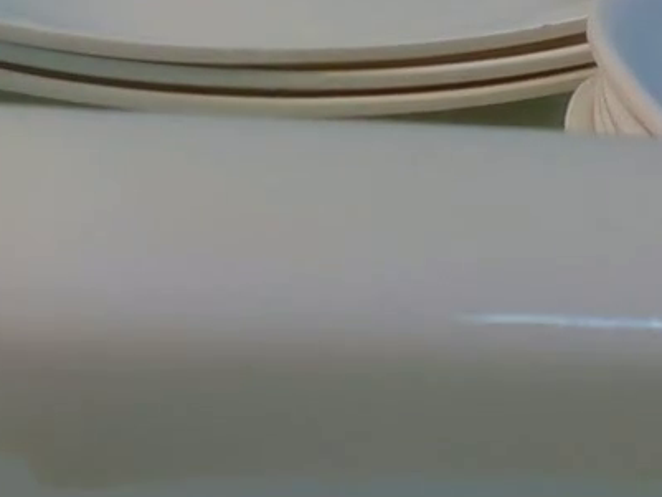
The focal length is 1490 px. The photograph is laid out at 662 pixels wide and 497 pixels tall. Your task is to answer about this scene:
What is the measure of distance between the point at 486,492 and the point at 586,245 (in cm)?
2.6

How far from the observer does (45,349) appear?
0.402 ft

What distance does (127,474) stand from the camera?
0.134 metres

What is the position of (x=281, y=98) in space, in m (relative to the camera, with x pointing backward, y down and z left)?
(-0.355, -0.036, 0.012)

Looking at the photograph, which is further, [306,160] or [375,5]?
[375,5]

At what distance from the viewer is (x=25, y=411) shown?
12.8 centimetres

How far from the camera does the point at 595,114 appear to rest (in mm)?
314

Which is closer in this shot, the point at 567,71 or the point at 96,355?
the point at 96,355

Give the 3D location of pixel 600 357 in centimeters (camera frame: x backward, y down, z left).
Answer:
(-12.4, 0.9, -2.2)

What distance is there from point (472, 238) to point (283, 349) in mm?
20

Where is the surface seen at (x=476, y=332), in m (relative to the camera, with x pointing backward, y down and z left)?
(-0.124, 0.007, -0.012)

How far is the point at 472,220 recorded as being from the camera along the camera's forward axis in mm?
132

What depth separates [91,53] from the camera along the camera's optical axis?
0.342 metres

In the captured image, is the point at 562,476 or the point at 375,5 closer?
the point at 562,476

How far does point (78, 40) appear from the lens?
0.339 meters

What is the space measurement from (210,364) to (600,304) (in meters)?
0.033

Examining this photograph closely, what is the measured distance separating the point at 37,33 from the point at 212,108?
45 millimetres

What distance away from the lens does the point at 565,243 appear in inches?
5.13

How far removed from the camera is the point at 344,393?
126 millimetres

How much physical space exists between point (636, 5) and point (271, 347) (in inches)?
9.59

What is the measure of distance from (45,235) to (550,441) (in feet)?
0.153
